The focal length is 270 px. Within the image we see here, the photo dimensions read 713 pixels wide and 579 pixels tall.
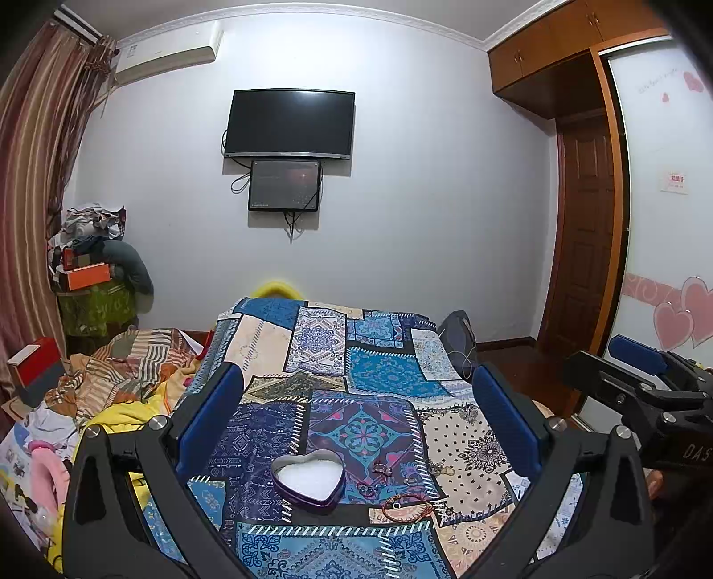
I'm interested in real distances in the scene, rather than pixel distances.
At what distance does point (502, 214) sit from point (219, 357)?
194.6cm

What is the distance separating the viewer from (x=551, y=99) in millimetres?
1296

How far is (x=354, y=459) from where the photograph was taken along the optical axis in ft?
1.202

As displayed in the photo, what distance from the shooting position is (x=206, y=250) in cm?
147.0

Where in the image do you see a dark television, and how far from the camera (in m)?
(290, 123), 1.322 m

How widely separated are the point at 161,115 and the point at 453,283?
7.671 feet

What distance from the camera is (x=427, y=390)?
2.181ft

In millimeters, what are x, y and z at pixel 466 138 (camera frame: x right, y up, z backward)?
(752, 1024, -1583)

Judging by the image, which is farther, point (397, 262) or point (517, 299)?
point (517, 299)

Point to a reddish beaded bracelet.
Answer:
(407,506)

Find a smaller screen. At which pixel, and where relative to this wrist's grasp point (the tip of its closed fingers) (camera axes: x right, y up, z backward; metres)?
(285,185), offset (-0.396, 0.595, -1.272)

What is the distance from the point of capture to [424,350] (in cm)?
88.8

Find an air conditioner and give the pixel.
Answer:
[167,58]

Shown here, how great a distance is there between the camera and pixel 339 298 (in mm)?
1700

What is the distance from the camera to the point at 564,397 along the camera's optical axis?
53.21 inches

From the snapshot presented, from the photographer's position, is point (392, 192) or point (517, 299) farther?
point (517, 299)

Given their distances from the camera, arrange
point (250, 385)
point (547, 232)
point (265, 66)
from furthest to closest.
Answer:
point (547, 232) > point (265, 66) > point (250, 385)

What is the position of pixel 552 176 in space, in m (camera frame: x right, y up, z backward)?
(1.659, 0.943, -1.760)

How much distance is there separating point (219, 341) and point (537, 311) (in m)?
2.373

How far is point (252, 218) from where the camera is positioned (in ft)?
4.869

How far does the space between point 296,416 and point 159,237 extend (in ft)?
5.165
